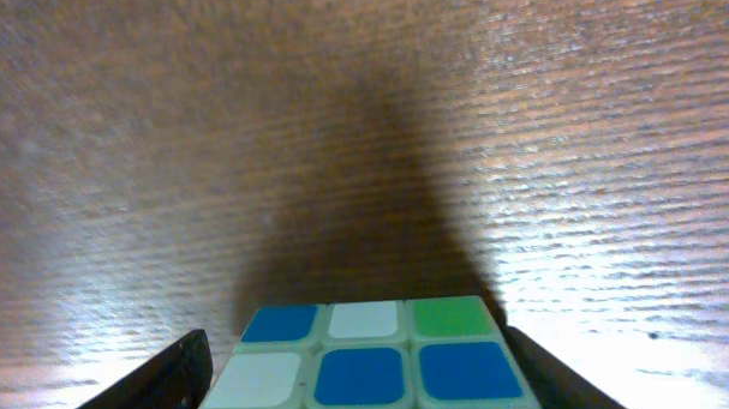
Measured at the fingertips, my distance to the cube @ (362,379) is 25 mm.
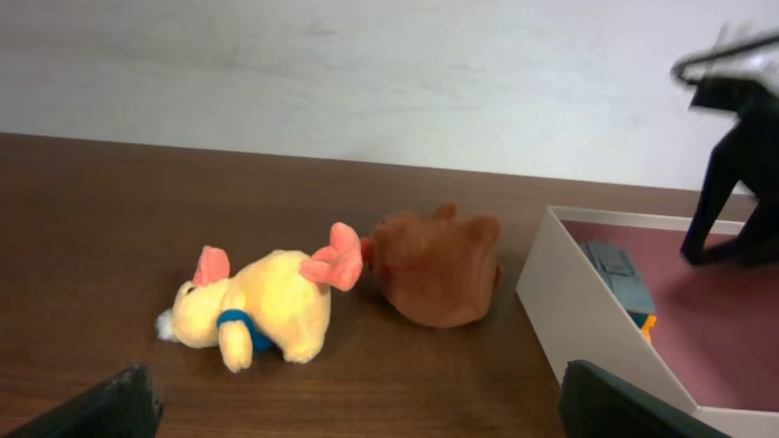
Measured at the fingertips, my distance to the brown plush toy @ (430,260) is 238 mm.
